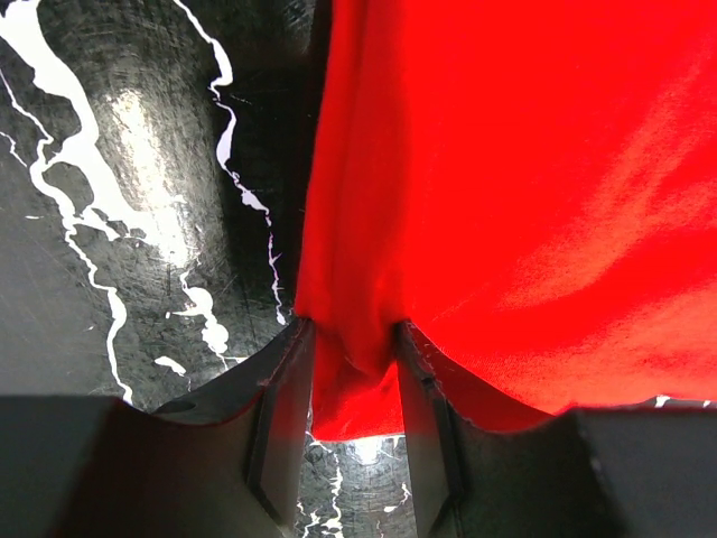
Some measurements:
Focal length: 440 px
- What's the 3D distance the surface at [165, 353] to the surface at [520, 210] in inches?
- Estimated: 5.0 inches.
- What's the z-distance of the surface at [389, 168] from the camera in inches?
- 4.6 inches from the camera.
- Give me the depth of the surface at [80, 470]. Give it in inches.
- Close to 1.3 inches.
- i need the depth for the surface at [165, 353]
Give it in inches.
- That's 5.9 inches.
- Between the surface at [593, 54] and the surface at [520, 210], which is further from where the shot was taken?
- The more distant is the surface at [520, 210].
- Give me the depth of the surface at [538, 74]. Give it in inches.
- It's 4.7 inches away.
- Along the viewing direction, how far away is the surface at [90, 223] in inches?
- Around 4.8 inches.
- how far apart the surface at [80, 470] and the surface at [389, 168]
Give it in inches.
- 3.9 inches or so.
